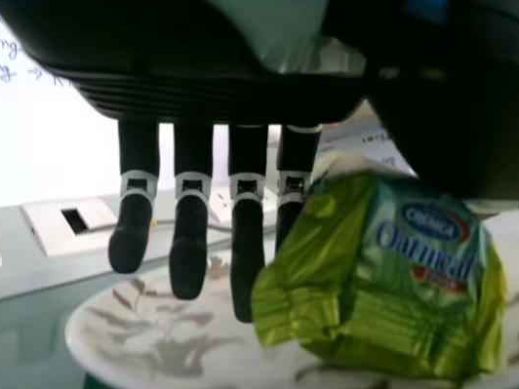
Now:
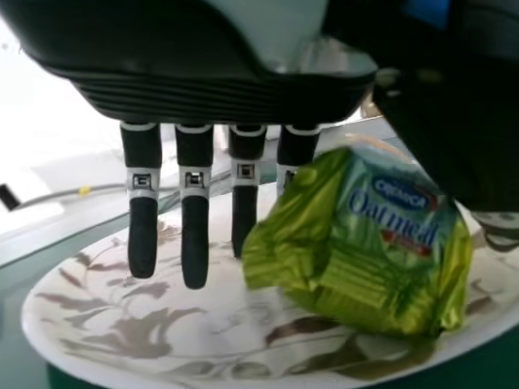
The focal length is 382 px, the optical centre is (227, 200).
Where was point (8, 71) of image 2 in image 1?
[87, 103]
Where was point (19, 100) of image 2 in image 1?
[95, 132]
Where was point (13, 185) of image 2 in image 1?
[82, 211]
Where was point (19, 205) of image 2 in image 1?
[86, 229]
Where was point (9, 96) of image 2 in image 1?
[86, 126]
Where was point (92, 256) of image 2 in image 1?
[146, 283]
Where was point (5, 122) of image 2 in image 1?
[81, 151]
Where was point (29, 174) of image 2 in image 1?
[100, 201]
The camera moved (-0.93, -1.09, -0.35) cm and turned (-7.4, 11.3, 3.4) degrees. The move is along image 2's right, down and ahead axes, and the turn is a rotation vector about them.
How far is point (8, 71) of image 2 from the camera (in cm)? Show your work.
Match in image 1: (87, 103)
Lens distortion: too large to triangulate
Depth by eye ~ 43.2 cm
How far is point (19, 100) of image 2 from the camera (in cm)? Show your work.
Match in image 1: (95, 132)
Lens distortion: too large to triangulate
Depth by eye ~ 44.4 cm
